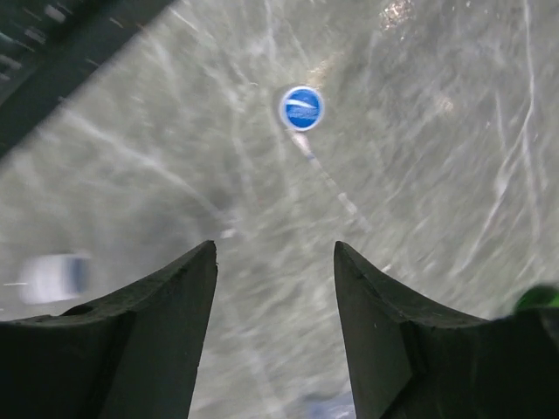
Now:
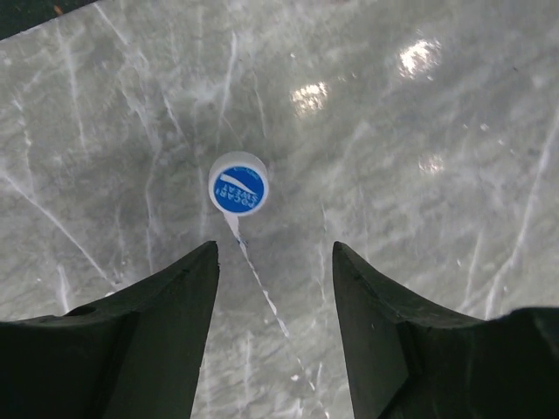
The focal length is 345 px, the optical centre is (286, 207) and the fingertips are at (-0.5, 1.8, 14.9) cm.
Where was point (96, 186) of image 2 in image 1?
[199, 144]
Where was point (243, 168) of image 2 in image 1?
[300, 90]
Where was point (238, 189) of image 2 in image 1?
[301, 107]
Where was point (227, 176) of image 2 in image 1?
[290, 100]
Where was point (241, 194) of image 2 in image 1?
[304, 110]
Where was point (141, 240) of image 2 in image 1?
[240, 178]
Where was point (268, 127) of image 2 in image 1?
[307, 58]
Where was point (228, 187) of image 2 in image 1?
[293, 108]
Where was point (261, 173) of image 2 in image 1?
[313, 90]
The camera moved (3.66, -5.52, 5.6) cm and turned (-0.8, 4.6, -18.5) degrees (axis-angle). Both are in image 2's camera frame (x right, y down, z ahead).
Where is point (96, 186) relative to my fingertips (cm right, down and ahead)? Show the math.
Match in image 1: (199, 144)
Lens distortion: small
With the camera's turn undone = (199, 144) rotated by (0.8, -4.6, 18.5) degrees = (195, 108)
Disparity in x = 195 - 96 = 99 px
Pixels from centre = 195 - 286 = -91 px
Depth = (focal length * move right - pixels from centre * move ahead) / disparity = (345 * 3.66 - (-91) * 5.6) / 99 = (1262.7 - (-509.6)) / 99 = 1772.3 / 99 = 17.9 cm
Right of the camera = (x - centre x) * depth / focal length = (96 - 286) * 17.9 / 345 = -9.9 cm
Down from the camera = (y - centre y) * depth / focal length = (186 - 207) * 17.9 / 345 = -1.1 cm
Offset = (right, down, depth) - fingertips = (-9.9, -1.1, 17.9) - (-0.5, 1.8, 14.9) = (-9.4, -2.9, 3.0) cm
Between the fingers? no
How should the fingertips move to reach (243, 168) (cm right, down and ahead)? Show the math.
Match in image 1: (300, 90)
Lens distortion: small
With the camera's turn undone = (300, 90) rotated by (0.8, -4.6, 18.5) degrees = (310, 91)
Disparity in y = 91 - 168 = -77 px
Pixels from centre = 91 - 207 = -116 px
Depth = (focal length * move down - pixels from centre * move ahead) / disparity = (345 * (-5.52) - (-116) * 5.6) / (-77) = (-1904.4 - (-649.6)) / (-77) = -1254.8 / (-77) = 16.3 cm
Right of the camera = (x - centre x) * depth / focal length = (243 - 286) * 16.3 / 345 = -2.0 cm
Down from the camera = (y - centre y) * depth / focal length = (168 - 207) * 16.3 / 345 = -1.8 cm
Offset = (right, down, depth) - fingertips = (-2.0, -1.8, 16.3) - (-0.5, 1.8, 14.9) = (-1.5, -3.6, 1.4) cm
Between the fingers? no
